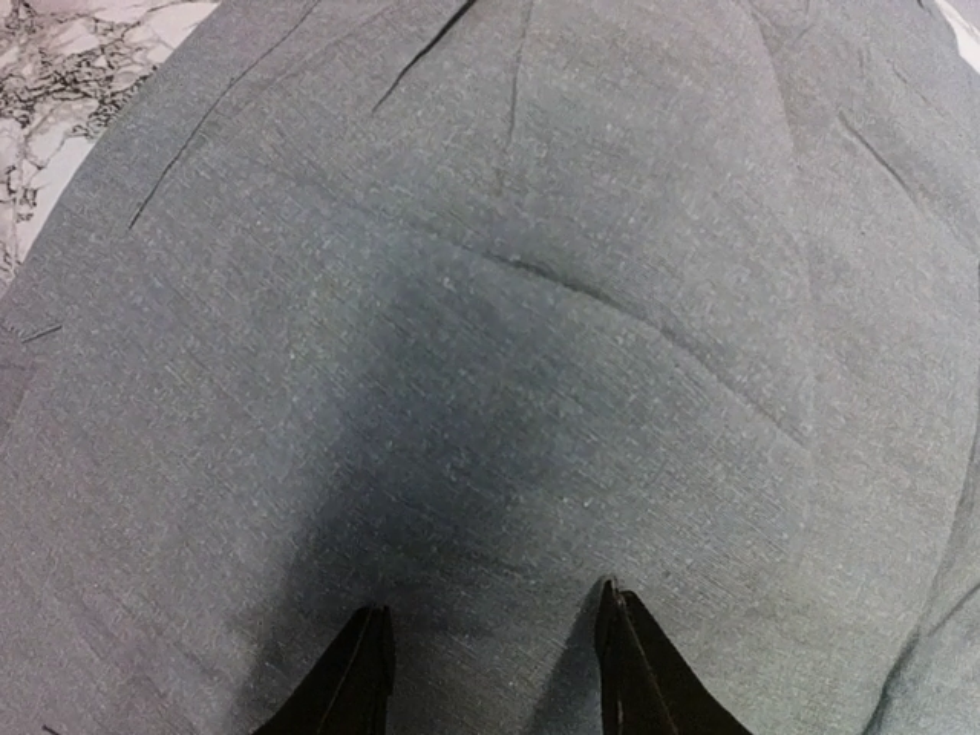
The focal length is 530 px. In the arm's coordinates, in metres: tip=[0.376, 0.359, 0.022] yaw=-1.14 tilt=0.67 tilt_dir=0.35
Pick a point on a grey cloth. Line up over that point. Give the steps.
Grey cloth: pixel (506, 339)
Going straight down, the gripper lands at: (481, 623)
Offset right in the picture ≈ 0.007 m
Offset up in the picture ≈ 0.060 m
Picture right, in the arm's axes = (cos(yaw), sin(yaw)) = (cos(-1.14), sin(-1.14)) = (0.418, -0.909)
Picture up, in the arm's axes = (-sin(yaw), cos(yaw)) = (0.909, 0.418)
Move = offset right × picture right + offset up × picture up = 0.007 × (0.418, -0.909) + 0.060 × (0.909, 0.418) = (0.057, 0.019) m
Target = tip + move = (0.376, 0.359) + (0.057, 0.019) = (0.433, 0.378) m
Length of the move = √(0.057² + 0.019²) = 0.060 m
Lined up to begin with (within 0.02 m)? 0.060 ≥ 0.02, so no
